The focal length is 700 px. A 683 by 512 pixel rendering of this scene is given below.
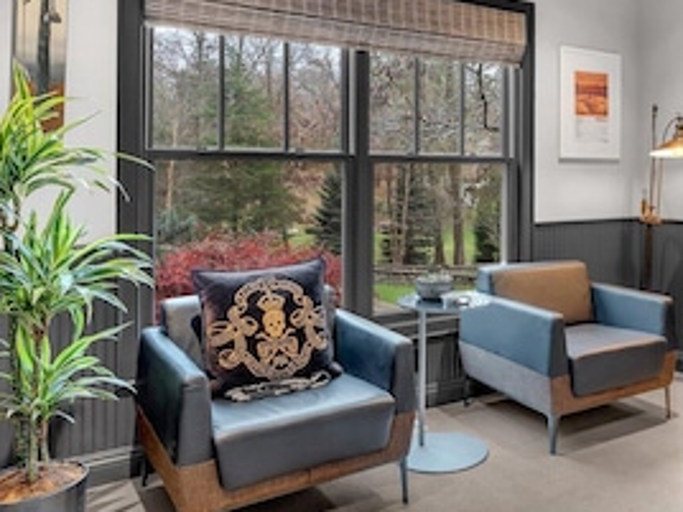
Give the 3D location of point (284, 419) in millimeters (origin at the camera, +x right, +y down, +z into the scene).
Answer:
(-161, 545, 2522)

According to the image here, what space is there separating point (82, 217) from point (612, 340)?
245 cm

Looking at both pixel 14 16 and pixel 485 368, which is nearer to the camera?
pixel 14 16

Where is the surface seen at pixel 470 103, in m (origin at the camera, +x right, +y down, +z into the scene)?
(0.77, -0.90, 4.03)

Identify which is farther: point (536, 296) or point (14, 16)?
point (536, 296)

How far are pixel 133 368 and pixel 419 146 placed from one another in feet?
5.81

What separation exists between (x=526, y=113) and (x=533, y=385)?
5.61ft

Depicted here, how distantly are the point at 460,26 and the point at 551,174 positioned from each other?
1081mm

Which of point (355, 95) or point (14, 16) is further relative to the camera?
point (355, 95)

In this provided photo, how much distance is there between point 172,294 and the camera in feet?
11.3

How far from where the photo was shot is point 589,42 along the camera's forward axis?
424cm

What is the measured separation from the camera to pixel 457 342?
3.91m

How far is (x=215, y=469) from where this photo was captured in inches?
97.7

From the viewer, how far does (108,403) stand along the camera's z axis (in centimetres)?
323

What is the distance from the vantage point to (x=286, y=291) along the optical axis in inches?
116

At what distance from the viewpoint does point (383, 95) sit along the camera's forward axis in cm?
374

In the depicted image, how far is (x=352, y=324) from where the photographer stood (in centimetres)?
302

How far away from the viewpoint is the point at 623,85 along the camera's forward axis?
14.3 feet

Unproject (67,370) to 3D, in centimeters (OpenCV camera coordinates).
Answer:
(-86, 37, 262)

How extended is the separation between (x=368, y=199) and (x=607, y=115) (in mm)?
1806

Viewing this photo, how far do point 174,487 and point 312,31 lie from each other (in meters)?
2.09
